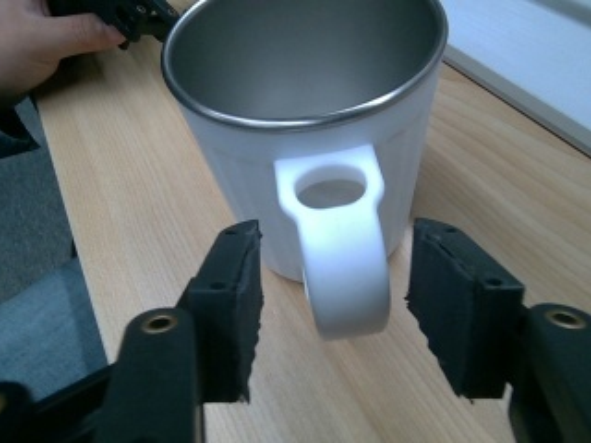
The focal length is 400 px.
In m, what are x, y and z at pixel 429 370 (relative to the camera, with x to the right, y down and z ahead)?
(0.053, 0.059, 0.157)

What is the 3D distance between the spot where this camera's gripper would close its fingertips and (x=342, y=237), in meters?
0.017

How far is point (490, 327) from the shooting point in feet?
0.234

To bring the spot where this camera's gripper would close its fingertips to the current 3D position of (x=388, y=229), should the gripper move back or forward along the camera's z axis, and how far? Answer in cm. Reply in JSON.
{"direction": "forward", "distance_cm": 4.7}

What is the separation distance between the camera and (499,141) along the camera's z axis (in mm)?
216

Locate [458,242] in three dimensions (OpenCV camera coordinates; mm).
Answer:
(35, 5, 86)

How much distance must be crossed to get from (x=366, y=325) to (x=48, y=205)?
1204mm

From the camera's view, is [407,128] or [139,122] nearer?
[407,128]

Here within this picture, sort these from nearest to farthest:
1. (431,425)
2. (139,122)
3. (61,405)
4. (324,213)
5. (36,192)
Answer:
(61,405)
(324,213)
(431,425)
(139,122)
(36,192)

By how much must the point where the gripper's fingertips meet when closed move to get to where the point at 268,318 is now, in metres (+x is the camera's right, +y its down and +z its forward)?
(-0.022, 0.036, 0.065)

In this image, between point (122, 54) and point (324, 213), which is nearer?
point (324, 213)

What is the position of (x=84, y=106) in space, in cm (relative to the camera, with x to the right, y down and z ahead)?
(-14.9, -8.1, 28.4)

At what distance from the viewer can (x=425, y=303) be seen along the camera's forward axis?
0.093 m

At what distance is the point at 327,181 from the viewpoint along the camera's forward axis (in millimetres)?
115

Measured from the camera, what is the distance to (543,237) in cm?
18.1

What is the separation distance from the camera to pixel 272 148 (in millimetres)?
107

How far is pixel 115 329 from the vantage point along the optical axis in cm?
18.4

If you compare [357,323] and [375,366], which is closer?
[357,323]

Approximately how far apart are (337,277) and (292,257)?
0.211 ft

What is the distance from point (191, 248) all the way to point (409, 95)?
0.448ft

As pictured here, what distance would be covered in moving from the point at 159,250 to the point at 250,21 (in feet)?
0.390

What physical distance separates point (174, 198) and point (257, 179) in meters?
0.119

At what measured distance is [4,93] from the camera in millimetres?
281

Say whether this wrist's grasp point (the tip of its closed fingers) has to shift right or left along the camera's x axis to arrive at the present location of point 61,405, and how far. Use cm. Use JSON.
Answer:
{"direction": "left", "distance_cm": 4.7}

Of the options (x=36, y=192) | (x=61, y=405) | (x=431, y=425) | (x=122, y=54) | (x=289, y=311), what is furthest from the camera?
(x=36, y=192)

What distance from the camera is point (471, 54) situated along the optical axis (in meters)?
0.235

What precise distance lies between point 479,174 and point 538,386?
0.161m
